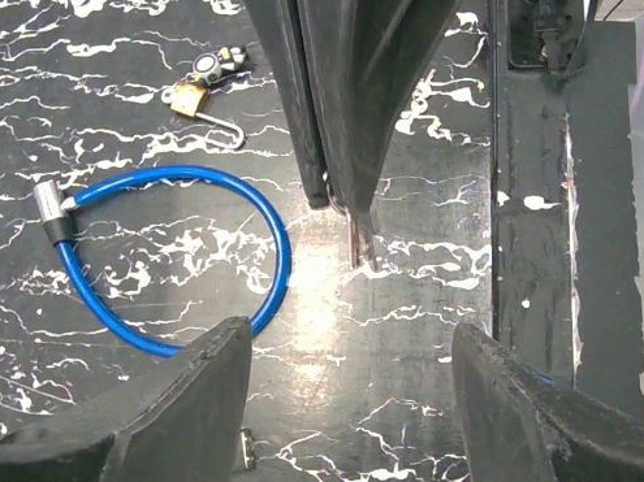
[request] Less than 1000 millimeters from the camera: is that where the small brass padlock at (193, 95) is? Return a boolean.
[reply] true
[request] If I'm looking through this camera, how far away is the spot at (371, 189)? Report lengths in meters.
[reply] 0.170 meters
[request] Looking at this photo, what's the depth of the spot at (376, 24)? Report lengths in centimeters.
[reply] 15.0 centimeters
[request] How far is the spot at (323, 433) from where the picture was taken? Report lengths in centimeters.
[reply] 46.8 centimeters
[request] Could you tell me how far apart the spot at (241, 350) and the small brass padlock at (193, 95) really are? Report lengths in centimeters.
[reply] 45.5 centimeters
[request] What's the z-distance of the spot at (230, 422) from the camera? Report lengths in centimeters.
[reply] 12.7 centimeters
